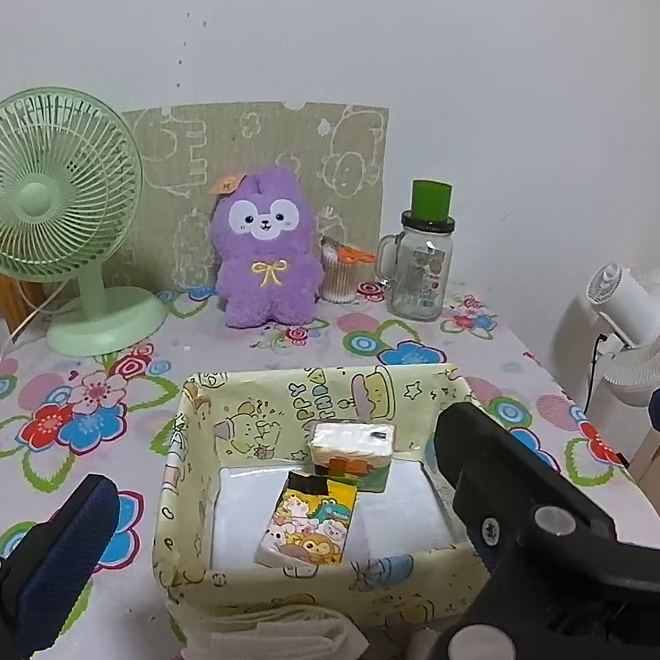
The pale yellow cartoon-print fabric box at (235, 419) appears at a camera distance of 29.5 centimetres.
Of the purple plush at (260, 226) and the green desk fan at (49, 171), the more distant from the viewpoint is the purple plush.
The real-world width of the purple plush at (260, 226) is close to 12.4 centimetres.
